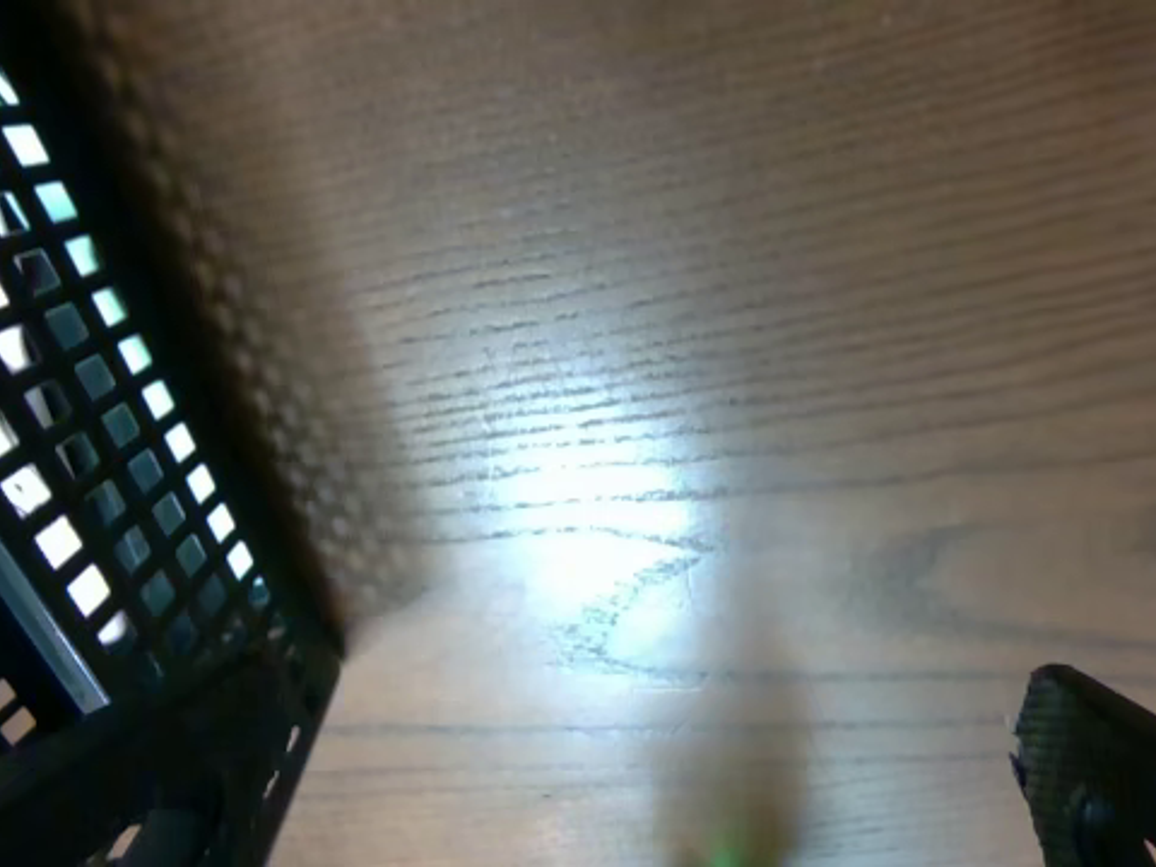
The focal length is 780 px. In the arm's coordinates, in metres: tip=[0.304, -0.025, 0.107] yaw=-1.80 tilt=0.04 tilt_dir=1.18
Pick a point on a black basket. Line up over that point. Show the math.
Black basket: at (92, 591)
Spot straight below the gripper: (667, 373)
Gap right in the image ~ -0.120 m
Gap up in the image ~ -0.028 m
Image right, in the arm's axes = (cos(yaw), sin(yaw)) = (cos(-1.80), sin(-1.80)) = (-0.227, -0.974)
Image up, in the arm's axes = (-sin(yaw), cos(yaw)) = (0.974, -0.227)
Move = gap right * image right + gap up * image up = -0.120 * (-0.227, -0.974) + (-0.028) * (0.974, -0.227) = (0.000, 0.123) m
Target = tip + move = (0.304, -0.025) + (0.000, 0.123) = (0.304, 0.098) m
Length of the move = sqrt(0.000**2 + 0.123**2) = 0.123 m
Lined up before the move (within 0.02 m)? 0.123 >= 0.02, so no
